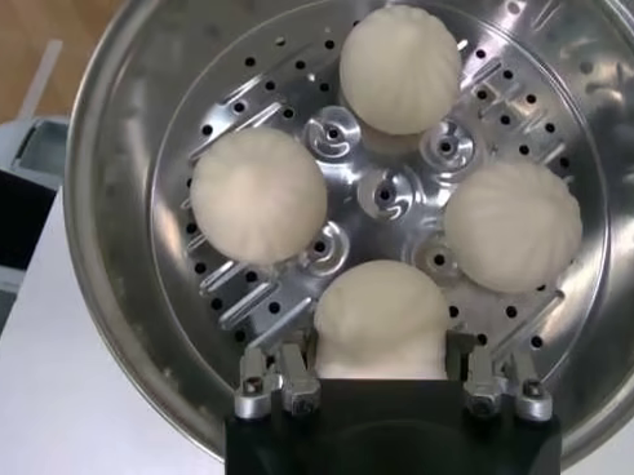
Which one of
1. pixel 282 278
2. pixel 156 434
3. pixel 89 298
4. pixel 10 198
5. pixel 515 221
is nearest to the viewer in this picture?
pixel 89 298

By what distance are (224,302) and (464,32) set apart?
0.779 feet

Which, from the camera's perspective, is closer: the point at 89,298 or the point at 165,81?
the point at 89,298

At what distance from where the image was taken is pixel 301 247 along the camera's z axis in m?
0.24

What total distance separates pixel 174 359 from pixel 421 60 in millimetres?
207

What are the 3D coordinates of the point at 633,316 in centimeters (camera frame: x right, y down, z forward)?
(14.9, 3.7, 18.4)

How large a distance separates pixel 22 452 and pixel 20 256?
0.59m

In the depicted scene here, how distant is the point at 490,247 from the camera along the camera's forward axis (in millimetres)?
217

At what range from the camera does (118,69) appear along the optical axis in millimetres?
217

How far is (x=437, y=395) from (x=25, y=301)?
402 millimetres

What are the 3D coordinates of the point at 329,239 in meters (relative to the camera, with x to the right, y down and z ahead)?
(0.009, 0.001, 0.258)

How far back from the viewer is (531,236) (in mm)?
207

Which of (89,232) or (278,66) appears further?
(278,66)

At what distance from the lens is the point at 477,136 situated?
26.5 cm

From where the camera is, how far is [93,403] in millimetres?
387

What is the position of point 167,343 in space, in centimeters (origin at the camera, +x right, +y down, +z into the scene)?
(-7.5, 5.4, 22.1)

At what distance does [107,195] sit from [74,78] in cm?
135.8

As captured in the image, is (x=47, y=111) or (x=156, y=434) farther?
(x=47, y=111)

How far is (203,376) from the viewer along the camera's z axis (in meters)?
0.23

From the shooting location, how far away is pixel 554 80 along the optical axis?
0.26m

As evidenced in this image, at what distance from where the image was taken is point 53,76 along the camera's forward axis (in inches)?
52.70

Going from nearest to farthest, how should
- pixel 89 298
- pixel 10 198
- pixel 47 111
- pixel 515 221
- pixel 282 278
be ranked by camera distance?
pixel 89 298 → pixel 515 221 → pixel 282 278 → pixel 10 198 → pixel 47 111

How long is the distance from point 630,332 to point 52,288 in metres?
0.45
